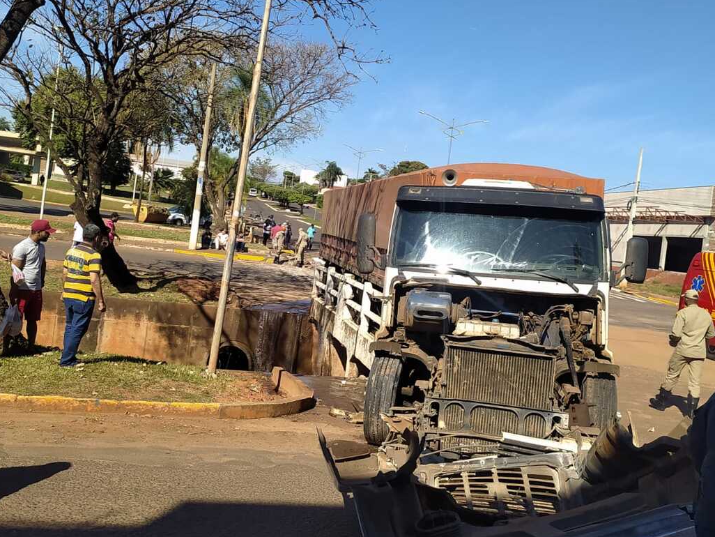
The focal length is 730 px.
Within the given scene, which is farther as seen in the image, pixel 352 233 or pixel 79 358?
pixel 352 233

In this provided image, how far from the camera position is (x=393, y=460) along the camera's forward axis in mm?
5587

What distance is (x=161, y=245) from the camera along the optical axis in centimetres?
2762

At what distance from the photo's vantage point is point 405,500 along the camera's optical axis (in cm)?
429

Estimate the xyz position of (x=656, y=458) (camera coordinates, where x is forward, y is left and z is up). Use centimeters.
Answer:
(446, -180, -114)

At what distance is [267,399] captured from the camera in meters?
8.49

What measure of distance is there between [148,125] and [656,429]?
12.7 metres

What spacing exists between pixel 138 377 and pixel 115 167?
46277mm

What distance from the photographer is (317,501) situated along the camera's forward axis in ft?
18.1

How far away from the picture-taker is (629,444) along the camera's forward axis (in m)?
4.57

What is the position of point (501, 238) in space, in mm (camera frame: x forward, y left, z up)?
(7501, -1472, 312)

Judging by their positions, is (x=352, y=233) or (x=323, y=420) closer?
(x=323, y=420)

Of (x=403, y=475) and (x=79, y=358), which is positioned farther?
(x=79, y=358)

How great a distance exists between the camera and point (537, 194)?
7.39 m

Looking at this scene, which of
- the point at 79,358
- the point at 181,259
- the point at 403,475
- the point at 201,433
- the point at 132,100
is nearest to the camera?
the point at 403,475

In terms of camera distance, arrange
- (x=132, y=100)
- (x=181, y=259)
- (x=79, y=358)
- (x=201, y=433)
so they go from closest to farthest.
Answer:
(x=201, y=433), (x=79, y=358), (x=132, y=100), (x=181, y=259)

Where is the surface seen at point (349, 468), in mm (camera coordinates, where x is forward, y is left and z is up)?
(4929, 54, -1333)

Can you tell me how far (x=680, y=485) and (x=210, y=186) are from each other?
36.9 meters

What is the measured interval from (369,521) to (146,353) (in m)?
9.34

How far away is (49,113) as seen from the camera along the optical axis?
701 inches

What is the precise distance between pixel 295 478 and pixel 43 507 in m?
1.94

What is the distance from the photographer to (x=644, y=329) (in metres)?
21.5

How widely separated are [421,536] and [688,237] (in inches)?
1762
